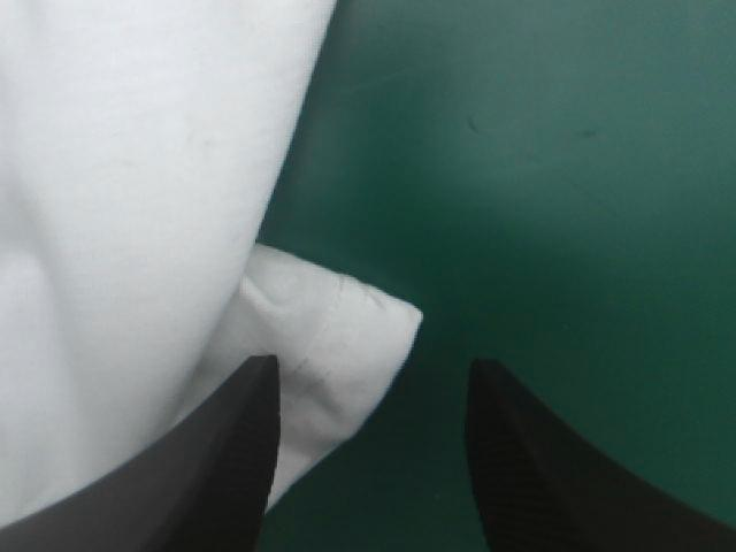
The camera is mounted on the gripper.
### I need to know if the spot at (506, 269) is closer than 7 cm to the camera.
No.

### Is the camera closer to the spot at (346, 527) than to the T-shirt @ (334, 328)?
No.

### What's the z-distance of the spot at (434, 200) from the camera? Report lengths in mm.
About 131 mm.

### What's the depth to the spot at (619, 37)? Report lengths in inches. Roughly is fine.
5 in.

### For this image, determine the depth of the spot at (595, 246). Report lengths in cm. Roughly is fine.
The depth is 13 cm.

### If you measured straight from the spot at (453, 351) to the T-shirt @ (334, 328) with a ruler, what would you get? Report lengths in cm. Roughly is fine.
About 3 cm, straight-line.

